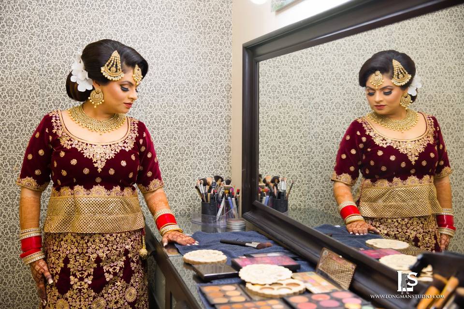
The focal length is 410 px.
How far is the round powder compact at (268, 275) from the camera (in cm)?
110.4
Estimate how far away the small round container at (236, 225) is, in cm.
183.4
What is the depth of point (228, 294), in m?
1.010
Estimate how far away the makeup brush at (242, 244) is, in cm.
147.0
